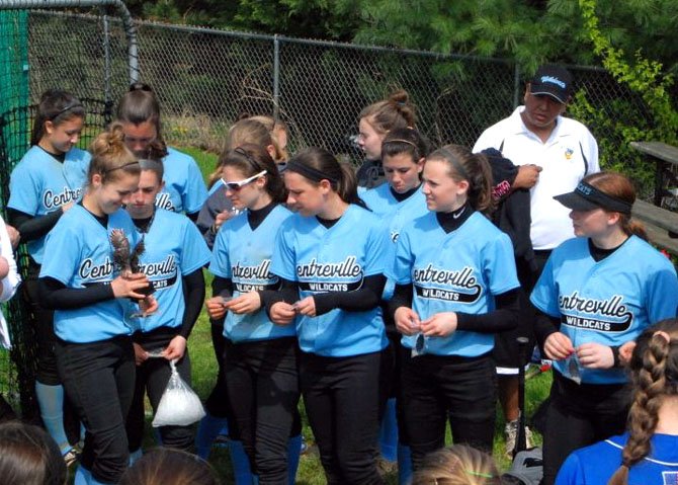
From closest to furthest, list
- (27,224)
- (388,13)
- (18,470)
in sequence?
(18,470)
(27,224)
(388,13)

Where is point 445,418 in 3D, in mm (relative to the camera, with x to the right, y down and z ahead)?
(513, 846, 5035)

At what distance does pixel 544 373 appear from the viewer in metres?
7.39

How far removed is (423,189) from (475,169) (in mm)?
263

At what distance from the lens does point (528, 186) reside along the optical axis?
6.02 m

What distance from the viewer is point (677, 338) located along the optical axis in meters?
3.47

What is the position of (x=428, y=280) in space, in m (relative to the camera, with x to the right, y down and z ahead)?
(0.41, 0.18, 4.80)

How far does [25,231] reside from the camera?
570 centimetres

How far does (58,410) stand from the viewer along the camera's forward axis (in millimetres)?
6051

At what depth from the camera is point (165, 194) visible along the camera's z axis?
6074mm

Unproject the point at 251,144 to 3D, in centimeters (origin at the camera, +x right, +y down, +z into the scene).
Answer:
(-45, -50, 533)

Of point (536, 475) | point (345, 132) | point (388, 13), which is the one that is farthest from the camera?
point (345, 132)

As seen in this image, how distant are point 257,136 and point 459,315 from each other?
1715mm

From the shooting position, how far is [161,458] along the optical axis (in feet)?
9.68

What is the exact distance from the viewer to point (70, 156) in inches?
235

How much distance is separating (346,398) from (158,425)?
92 centimetres

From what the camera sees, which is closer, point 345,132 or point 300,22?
point 345,132

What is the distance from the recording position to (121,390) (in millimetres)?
5039

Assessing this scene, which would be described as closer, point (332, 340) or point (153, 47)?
point (332, 340)

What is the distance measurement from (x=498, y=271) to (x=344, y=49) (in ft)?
32.0

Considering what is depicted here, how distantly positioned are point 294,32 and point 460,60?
592 cm

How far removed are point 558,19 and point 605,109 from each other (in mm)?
1139

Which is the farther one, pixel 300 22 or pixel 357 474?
pixel 300 22
